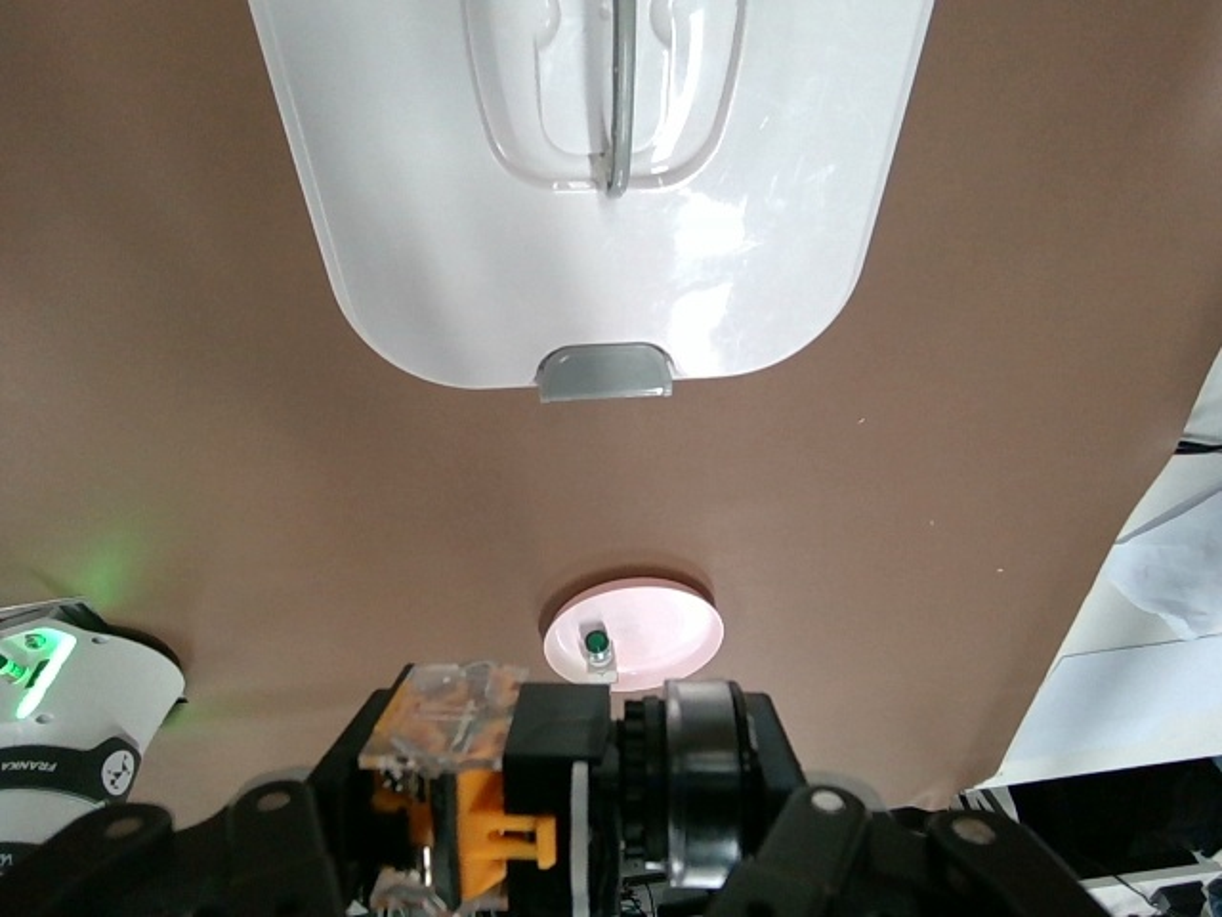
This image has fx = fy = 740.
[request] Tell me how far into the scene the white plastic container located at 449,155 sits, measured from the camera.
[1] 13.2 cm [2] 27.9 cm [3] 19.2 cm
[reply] [2]
